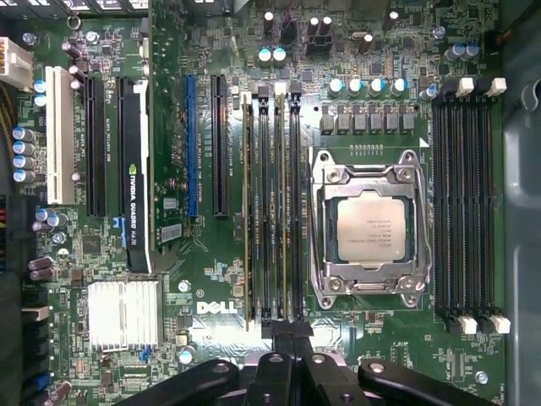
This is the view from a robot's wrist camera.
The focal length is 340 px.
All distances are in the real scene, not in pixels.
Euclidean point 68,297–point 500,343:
28.8 cm.
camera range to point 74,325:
22.0 cm.
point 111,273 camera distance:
22.0 cm.
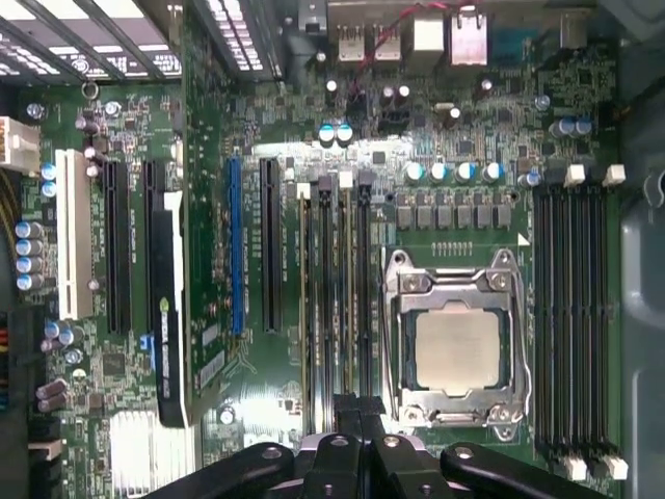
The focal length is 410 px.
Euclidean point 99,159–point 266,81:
9.6 cm.
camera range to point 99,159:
21.1 cm.
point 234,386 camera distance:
22.0 cm.
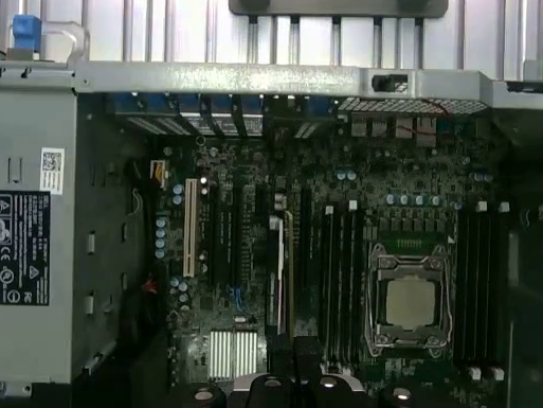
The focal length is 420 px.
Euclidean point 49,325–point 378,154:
28.2 cm.
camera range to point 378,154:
37.1 cm.
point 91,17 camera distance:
38.9 cm.
